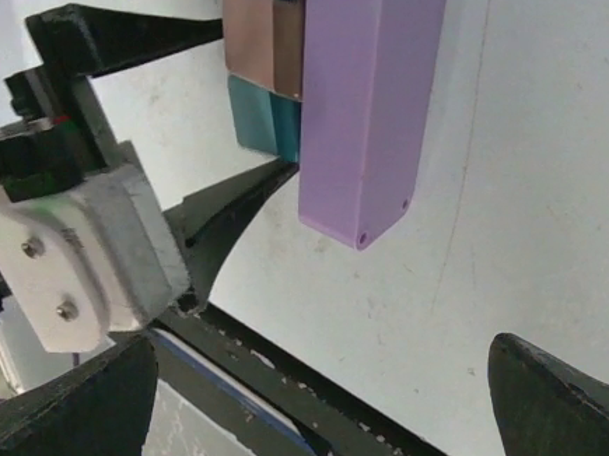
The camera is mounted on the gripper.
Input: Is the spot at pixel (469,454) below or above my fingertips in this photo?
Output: below
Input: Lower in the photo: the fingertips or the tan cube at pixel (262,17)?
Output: the fingertips
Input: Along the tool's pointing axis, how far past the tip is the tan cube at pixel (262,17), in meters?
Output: 0.138 m
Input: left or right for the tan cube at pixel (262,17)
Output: left
